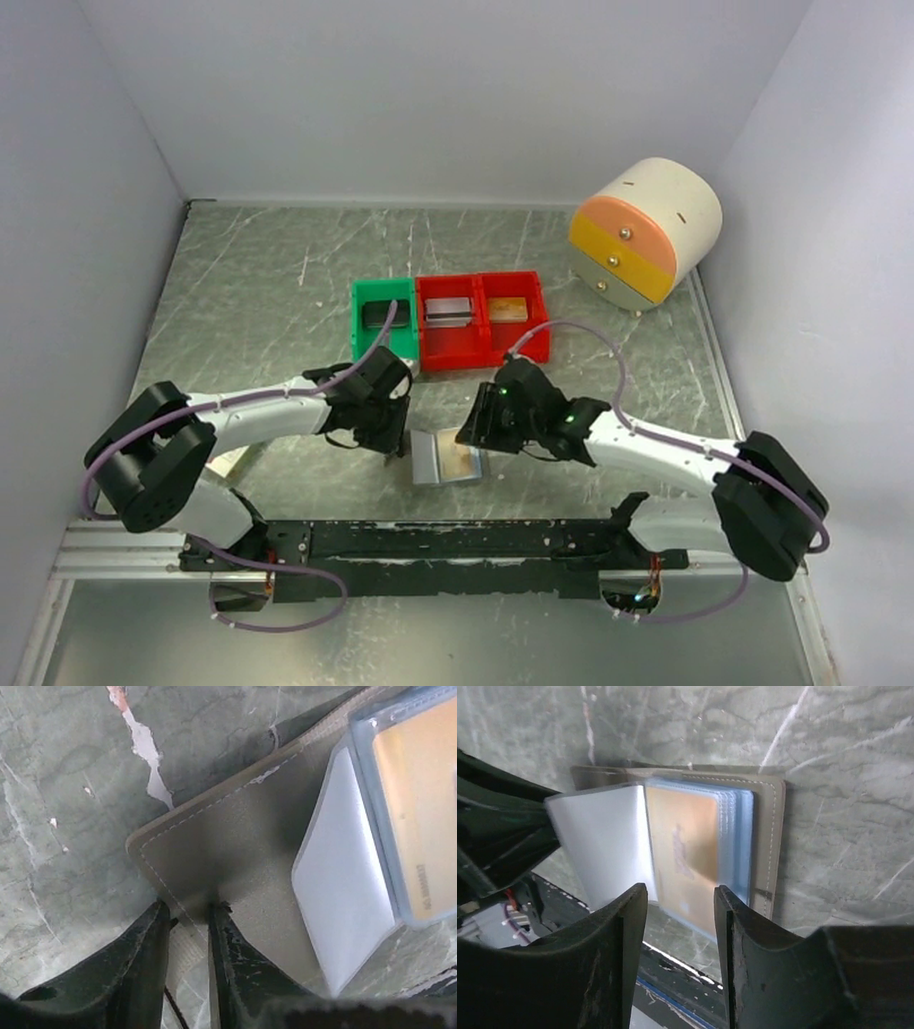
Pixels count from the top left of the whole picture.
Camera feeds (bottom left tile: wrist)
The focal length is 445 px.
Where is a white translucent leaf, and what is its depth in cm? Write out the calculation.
Location: (344, 868)
Edges: (290, 878), (377, 856)
Span in pixels = √((377 − 290)² + (878 − 856)²) = 90 px
True span ≈ 3.1 cm
Distance = focal length × true span / span in pixels = 445 × 3.1 / 90 = 15.3 cm
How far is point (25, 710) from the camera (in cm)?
10.8
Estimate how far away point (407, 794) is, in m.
0.139
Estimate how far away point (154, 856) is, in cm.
13.7
